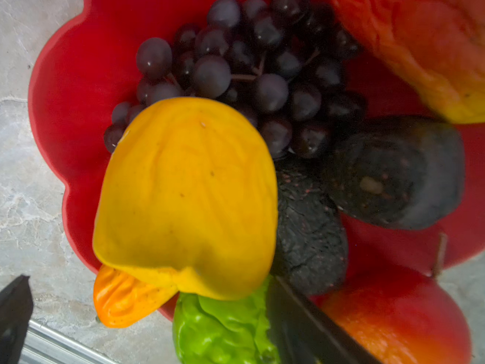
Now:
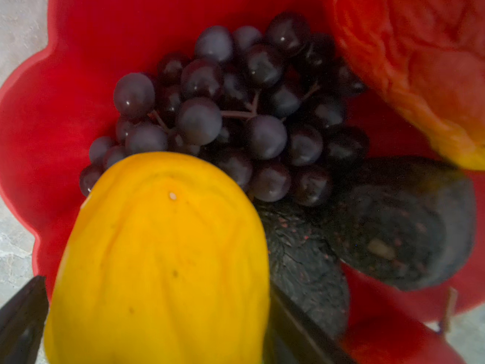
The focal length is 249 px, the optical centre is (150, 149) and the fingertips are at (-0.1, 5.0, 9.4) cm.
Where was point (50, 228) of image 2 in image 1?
[78, 180]
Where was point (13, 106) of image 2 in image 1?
[50, 68]
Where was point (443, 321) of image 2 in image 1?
[435, 265]
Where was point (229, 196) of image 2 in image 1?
[246, 129]
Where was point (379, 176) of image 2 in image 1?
[372, 126]
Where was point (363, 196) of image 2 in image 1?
[356, 142]
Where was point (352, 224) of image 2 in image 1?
[346, 167]
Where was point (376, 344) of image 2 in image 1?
[371, 287]
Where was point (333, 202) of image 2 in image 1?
[330, 152]
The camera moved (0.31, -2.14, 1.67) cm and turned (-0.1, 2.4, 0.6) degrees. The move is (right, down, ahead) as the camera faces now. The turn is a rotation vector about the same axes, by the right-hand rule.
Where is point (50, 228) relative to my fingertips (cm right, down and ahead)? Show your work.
In image 1: (78, 180)
Lens distortion: small
Without the rotation = (78, 180) rotated by (0.1, -2.4, -0.6) degrees = (67, 181)
Disparity in y = 181 - 228 = -47 px
Pixels from centre = 181 - 149 = 32 px
Depth = (focal length * move down - pixels from centre * move ahead) / disparity = (249 * (-2.14) - 32 * 1.67) / (-47) = (-532.86 - 53.44) / (-47) = -586.3 / (-47) = 12.5 cm
Right of the camera: about -5.0 cm
Down from the camera: about 3.7 cm
Offset = (right, down, depth) - fingertips = (-5.0, 3.7, 12.5) - (-0.1, 5.0, 9.4) = (-4.9, -1.3, 3.1) cm
Between the fingers? no
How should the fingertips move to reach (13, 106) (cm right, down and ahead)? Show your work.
In image 1: (50, 68)
Lens distortion: small, but non-square pixels can throw off triangulation
Depth: about 10.6 cm
Right of the camera = (x - centre x) * depth / focal length = (13 - 150) * 10.6 / 249 = -5.8 cm
Down from the camera = (y - centre y) * depth / focal length = (106 - 149) * 10.6 / 249 = -1.8 cm
Offset = (right, down, depth) - fingertips = (-5.8, -1.8, 10.6) - (-0.1, 5.0, 9.4) = (-5.7, -6.8, 1.2) cm
Between the fingers? no
